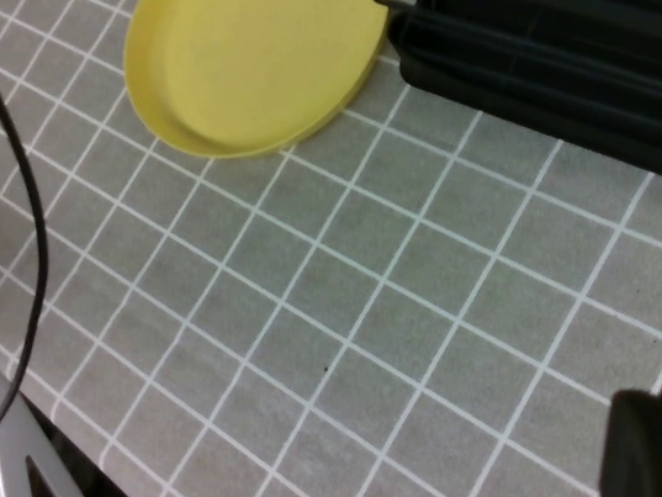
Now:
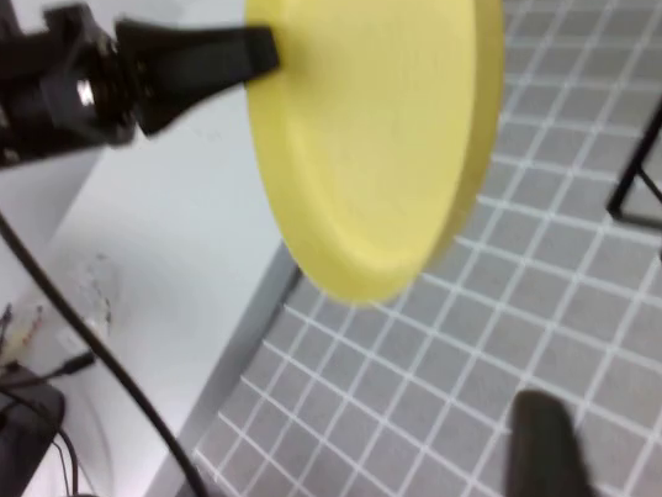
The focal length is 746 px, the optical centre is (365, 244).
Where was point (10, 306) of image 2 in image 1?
out of view
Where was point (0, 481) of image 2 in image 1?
out of view
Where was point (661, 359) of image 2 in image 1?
[367, 112]
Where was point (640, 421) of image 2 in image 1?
[341, 173]
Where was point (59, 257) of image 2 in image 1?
out of view
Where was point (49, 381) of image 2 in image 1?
out of view
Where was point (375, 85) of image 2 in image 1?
out of view
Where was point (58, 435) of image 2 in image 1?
out of view
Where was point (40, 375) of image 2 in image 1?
out of view
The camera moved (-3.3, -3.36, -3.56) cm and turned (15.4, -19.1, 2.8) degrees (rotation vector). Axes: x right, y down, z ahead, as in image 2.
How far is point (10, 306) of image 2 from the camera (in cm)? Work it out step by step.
Same point in image 1: out of view, so can't triangulate
Depth by eye ≈ 113.3 cm
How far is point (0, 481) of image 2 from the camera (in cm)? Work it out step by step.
Same point in image 1: out of view, so can't triangulate
Depth by eye ≈ 88.5 cm
